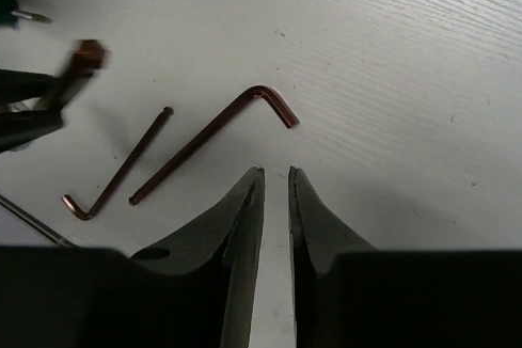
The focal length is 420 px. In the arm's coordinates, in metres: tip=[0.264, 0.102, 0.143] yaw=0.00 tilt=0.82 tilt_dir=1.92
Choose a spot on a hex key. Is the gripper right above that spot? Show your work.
Hex key: at (258, 92)
Going straight down, the gripper lands at: (356, 132)
Offset right in the image ≈ -0.067 m
Offset up in the image ≈ 0.025 m
Image right, in the arm's axes = (cos(yaw), sin(yaw)) = (cos(0.00), sin(0.00)) = (1.000, 0.000)
Image up, in the arm's axes = (-sin(yaw), cos(yaw)) = (0.000, 1.000)
Move = offset right * image right + offset up * image up = -0.067 * (1.000, 0.000) + 0.025 * (0.000, 1.000) = (-0.067, 0.025) m
Goal = tip + move = (0.264, 0.102) + (-0.067, 0.025) = (0.197, 0.127) m
Distance to move = sqrt((-0.067)^2 + 0.025^2) = 0.072 m
Lined up (within 0.02 m)? 0.072 >= 0.02, so no
